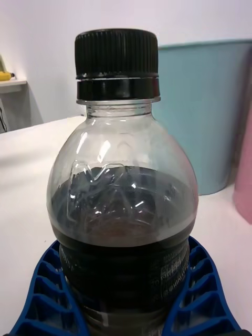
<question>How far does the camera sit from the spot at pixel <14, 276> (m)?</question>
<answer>About 0.232 m from the camera.</answer>
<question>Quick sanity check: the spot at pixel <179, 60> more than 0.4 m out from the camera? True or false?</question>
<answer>False.</answer>
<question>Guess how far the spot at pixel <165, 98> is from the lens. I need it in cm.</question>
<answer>It's 29.1 cm away.</answer>
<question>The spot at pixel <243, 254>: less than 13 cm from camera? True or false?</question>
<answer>False.</answer>
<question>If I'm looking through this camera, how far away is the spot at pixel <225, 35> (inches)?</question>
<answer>The depth is 14.2 in.</answer>
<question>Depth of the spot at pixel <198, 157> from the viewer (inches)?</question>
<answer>12.2 in.</answer>
